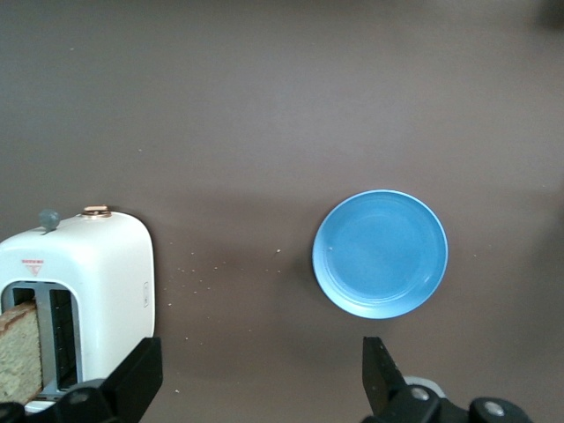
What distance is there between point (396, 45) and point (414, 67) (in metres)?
0.040

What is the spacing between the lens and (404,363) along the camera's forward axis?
0.559 metres

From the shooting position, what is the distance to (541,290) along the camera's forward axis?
0.532 metres

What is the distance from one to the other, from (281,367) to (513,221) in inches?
16.98

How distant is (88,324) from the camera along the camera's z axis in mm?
384

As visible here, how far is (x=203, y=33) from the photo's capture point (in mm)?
481

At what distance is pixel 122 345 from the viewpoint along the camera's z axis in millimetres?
441

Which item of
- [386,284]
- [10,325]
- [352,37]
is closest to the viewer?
[10,325]

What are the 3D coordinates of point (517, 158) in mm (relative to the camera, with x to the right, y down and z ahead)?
(343, -84, 499)

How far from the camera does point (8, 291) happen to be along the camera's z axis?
0.382 meters

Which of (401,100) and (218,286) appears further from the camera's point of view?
(218,286)

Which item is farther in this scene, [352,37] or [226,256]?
[226,256]

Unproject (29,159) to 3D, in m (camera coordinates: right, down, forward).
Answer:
(-0.391, -0.086, 0.518)

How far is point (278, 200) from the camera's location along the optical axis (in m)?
0.519

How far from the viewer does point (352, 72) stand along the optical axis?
485mm

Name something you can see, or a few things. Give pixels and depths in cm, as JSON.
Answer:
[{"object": "toaster", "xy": [83, 282], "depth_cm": 37.6}]

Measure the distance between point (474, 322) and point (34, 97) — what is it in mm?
761

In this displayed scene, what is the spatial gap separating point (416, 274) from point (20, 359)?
51.5 cm
